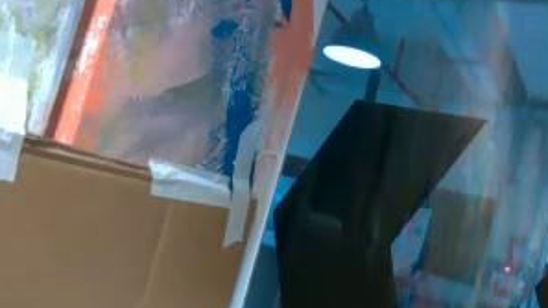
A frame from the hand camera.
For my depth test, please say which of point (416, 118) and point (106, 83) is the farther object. Point (416, 118).
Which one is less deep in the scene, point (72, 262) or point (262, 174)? Point (72, 262).
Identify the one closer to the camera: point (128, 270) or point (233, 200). Point (128, 270).
